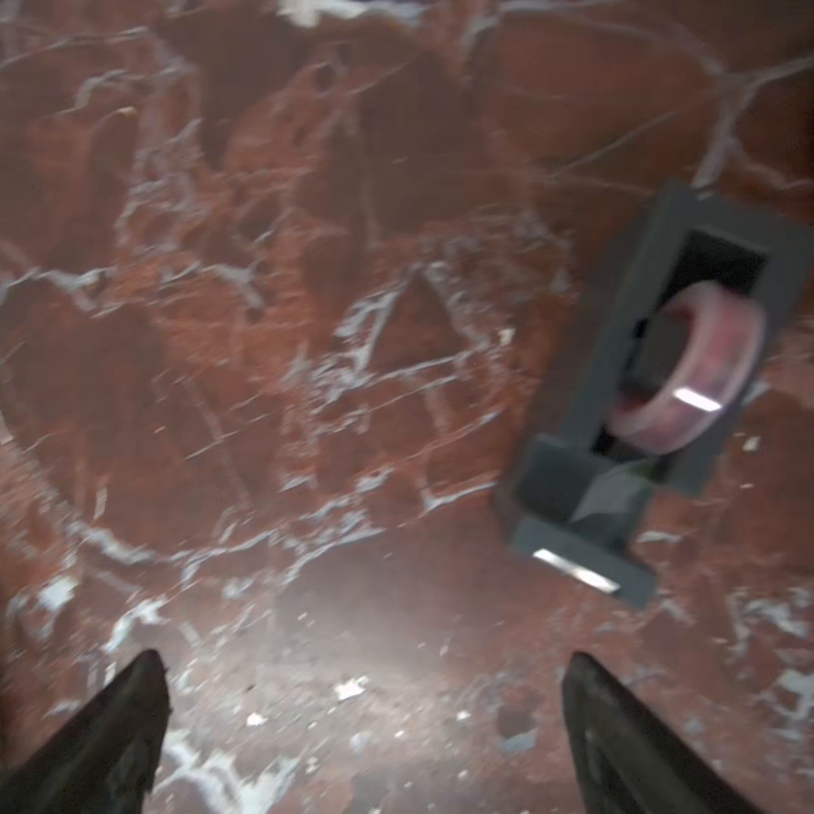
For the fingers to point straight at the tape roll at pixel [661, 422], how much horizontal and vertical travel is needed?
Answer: Right by 84 mm / up by 27 mm
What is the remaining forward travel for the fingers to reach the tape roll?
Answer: Approx. 52 mm
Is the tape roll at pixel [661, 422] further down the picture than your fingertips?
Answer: No
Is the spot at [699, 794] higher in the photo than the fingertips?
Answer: No
